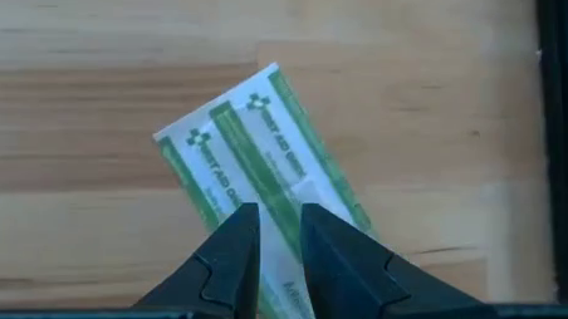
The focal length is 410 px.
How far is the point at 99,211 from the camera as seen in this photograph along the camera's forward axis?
0.110m

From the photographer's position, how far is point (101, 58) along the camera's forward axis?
0.368 feet

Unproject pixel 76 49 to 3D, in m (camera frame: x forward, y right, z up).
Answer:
(0.110, -0.059, 0.031)

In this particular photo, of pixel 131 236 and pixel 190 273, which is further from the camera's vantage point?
pixel 131 236

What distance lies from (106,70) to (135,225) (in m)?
0.045

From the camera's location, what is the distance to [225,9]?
0.124 m

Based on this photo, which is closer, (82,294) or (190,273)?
(190,273)

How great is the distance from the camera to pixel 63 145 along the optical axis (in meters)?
0.108

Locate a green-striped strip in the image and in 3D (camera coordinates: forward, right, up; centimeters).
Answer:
(251, 161), at (12.2, -1.0, -0.1)

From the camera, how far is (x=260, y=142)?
12.4cm

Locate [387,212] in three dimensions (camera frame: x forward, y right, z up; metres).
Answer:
(0.136, 0.033, -0.017)

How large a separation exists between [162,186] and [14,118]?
0.146 feet

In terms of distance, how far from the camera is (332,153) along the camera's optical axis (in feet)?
0.430

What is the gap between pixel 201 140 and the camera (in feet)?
0.389

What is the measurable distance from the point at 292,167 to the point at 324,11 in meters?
0.052

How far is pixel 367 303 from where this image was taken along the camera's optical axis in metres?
0.064

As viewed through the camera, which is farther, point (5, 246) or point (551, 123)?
point (551, 123)

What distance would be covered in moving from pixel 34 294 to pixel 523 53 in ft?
0.584
